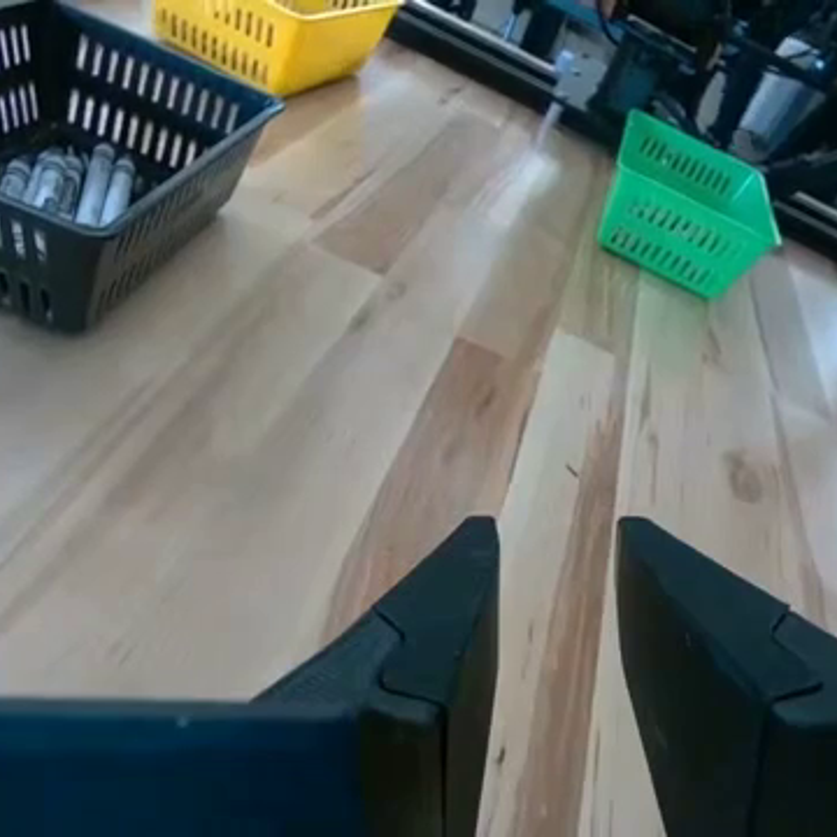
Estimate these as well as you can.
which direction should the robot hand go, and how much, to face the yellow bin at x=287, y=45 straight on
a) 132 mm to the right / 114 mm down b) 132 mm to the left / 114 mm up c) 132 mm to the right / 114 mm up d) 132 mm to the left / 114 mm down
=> b
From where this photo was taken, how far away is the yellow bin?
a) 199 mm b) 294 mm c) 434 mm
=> c
